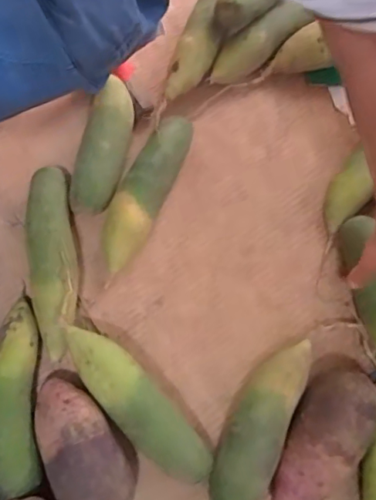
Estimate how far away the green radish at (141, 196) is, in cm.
63.4
